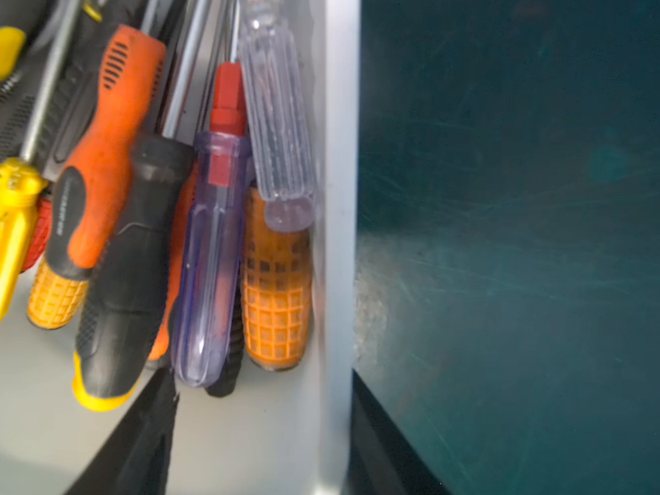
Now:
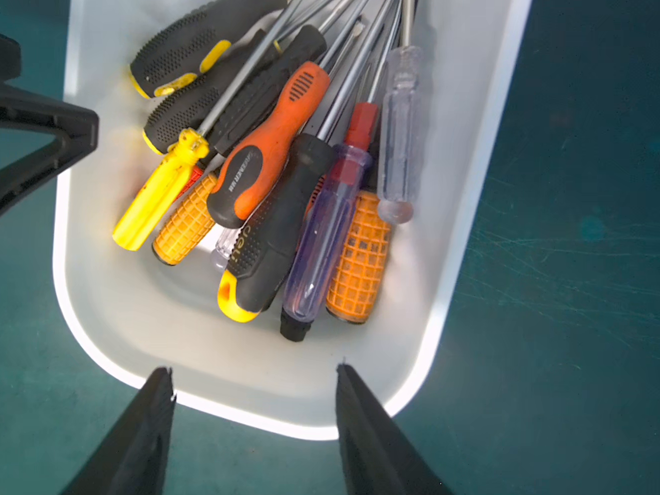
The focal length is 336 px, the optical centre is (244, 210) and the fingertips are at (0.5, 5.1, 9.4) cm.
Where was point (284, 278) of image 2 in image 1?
[152, 340]
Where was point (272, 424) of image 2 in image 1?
out of view
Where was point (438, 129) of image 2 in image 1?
[329, 77]
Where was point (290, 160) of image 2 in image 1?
[130, 174]
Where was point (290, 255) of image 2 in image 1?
[152, 308]
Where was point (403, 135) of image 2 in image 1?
[269, 100]
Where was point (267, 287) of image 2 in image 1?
[125, 360]
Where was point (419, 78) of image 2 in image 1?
[286, 6]
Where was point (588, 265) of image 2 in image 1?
[613, 217]
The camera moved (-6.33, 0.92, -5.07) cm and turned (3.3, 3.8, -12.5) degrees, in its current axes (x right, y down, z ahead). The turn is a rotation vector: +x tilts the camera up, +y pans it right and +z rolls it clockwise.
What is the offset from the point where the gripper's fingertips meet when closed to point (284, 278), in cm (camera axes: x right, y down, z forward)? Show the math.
Match in image 1: (152, 340)
Lens distortion: small
With the camera's turn undone = (152, 340) rotated by (-3.3, -3.8, 12.5) degrees = (96, 339)
Shift in x = 96 - 284 = -188 px
Pixels from centre = 96 - 244 = -148 px
Depth = (focal length * move right - pixels from centre * move ahead) / shift = (336 * (-6.33) - (-148) * (-5.07)) / (-188) = (-2126.88 - 750.36) / (-188) = -2877.24 / (-188) = 15.3 cm
Right of the camera ≈ 1.8 cm
Down from the camera ≈ 2.9 cm
Offset = (right, down, depth) - fingertips = (1.8, 2.9, 15.3) - (0.5, 5.1, 9.4) = (1.3, -2.2, 5.9) cm
Between the fingers? no
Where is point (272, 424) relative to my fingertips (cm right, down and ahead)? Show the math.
Match in image 1: out of view, so can't triangulate
Depth by eye ≈ 14.3 cm
Right of the camera ≈ 1.2 cm
Down from the camera ≈ 8.5 cm
Offset = (right, down, depth) - fingertips = (1.2, 8.5, 14.3) - (0.5, 5.1, 9.4) = (0.7, 3.4, 4.9) cm
Between the fingers? no
